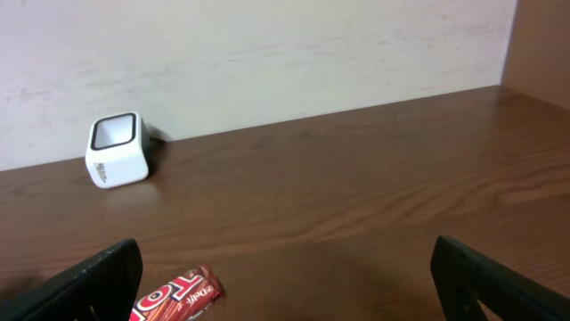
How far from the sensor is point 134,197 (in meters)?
0.439

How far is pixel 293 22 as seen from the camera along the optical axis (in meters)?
0.515

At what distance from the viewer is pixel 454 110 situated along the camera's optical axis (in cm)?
55.0

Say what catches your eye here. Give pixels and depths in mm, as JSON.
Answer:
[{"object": "scanner", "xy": [117, 151], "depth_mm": 452}, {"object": "candy bar", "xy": [179, 294], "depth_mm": 255}]

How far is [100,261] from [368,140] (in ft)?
1.529

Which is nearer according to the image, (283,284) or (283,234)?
(283,284)

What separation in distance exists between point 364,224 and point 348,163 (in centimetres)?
13.0

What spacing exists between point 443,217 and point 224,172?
31.3 centimetres

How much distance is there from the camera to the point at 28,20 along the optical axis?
0.469 m

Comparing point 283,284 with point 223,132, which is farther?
point 223,132

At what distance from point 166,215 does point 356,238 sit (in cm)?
25.1

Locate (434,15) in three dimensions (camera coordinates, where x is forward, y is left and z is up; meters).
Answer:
(0.538, -0.286, 0.270)

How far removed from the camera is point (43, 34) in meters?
0.481

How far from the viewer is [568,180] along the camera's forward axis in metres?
0.347

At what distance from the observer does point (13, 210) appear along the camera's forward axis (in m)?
0.454

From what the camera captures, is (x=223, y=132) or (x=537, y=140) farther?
(x=223, y=132)

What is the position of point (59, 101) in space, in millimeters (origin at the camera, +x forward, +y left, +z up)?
(536, 418, 109)

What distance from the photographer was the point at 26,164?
1.937 ft
